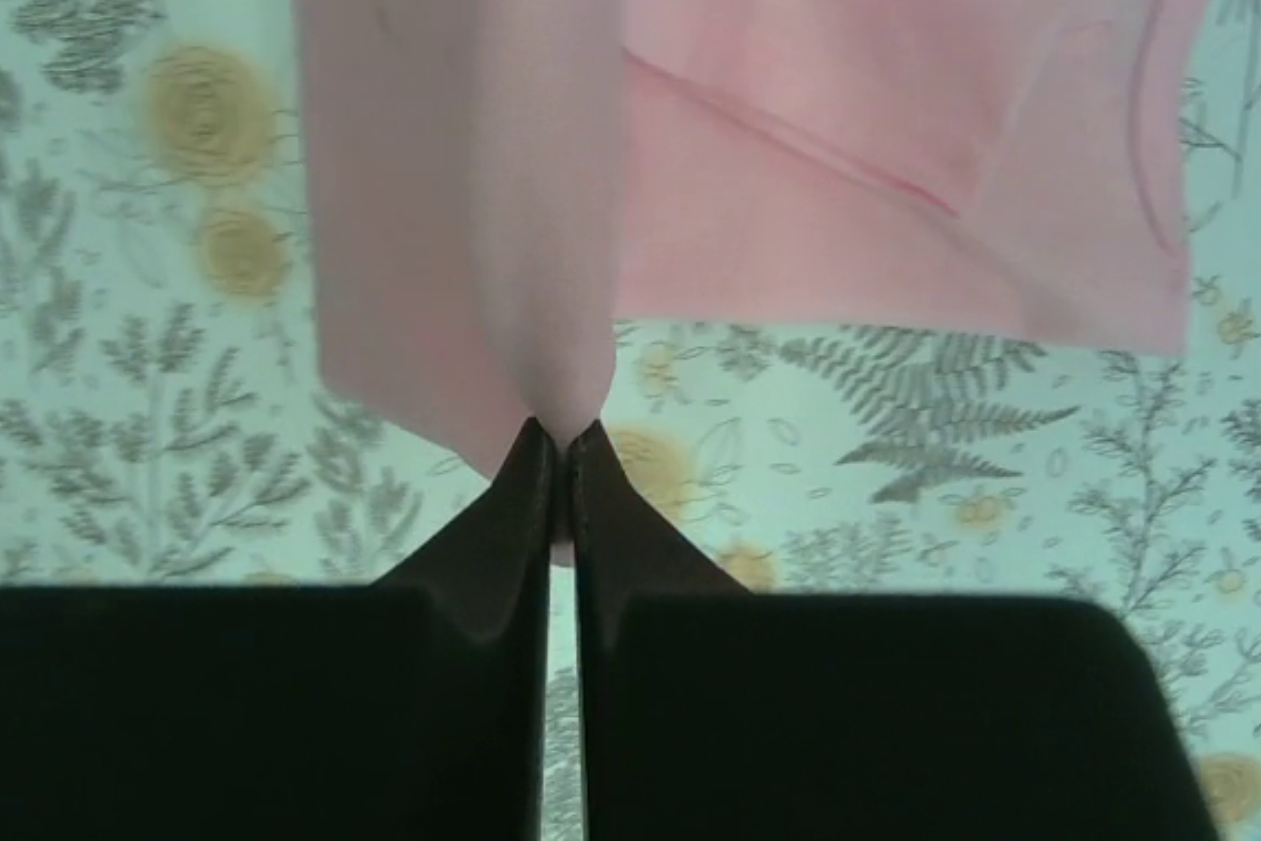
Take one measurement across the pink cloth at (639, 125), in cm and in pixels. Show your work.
Real size ≈ 25.0 cm
Opposite edges: (305, 125), (1175, 125)
Size in pixels = 1175 − 305 = 870 px
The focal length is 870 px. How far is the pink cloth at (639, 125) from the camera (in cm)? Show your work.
Depth = focal length × real size ÷ size in pixels = 870 × 25.0 ÷ 870 = 25.0 cm
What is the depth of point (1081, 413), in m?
0.28
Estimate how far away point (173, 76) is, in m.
0.25
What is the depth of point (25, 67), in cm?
24.8
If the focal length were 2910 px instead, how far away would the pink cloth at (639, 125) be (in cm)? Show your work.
Depth = focal length × real size ÷ size in pixels = 2910 × 25.0 ÷ 870 = 83.6 cm
